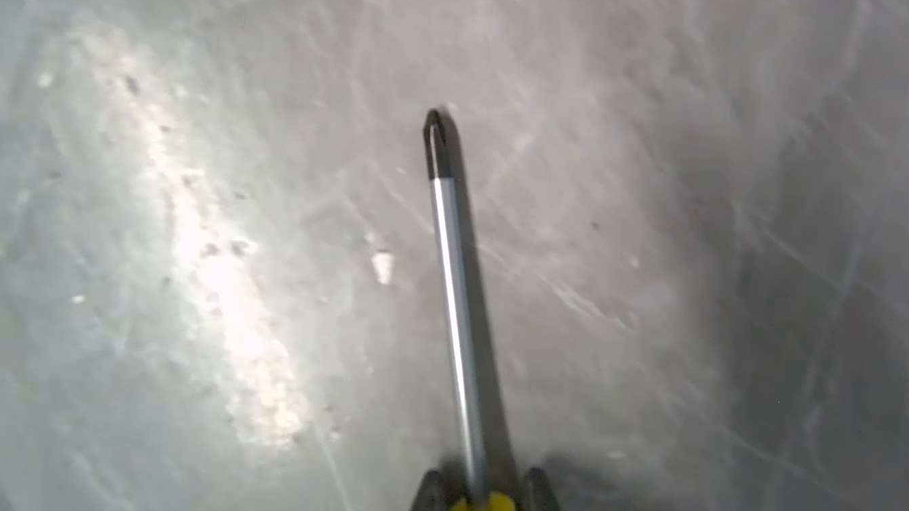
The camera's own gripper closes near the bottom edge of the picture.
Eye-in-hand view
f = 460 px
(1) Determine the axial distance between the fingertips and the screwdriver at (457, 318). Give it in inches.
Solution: 0.5 inches
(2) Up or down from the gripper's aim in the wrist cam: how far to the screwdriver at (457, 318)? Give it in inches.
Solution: up 1.3 inches
